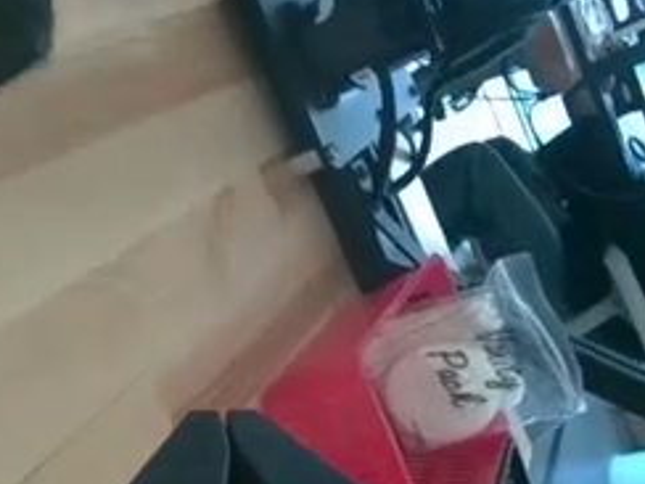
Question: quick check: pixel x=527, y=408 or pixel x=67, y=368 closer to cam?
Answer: pixel x=67, y=368

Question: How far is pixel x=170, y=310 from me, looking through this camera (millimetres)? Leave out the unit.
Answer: 348

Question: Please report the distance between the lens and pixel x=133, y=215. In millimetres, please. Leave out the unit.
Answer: 346

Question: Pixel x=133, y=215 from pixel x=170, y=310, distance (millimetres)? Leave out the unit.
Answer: 42

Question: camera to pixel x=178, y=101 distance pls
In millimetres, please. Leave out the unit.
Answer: 407

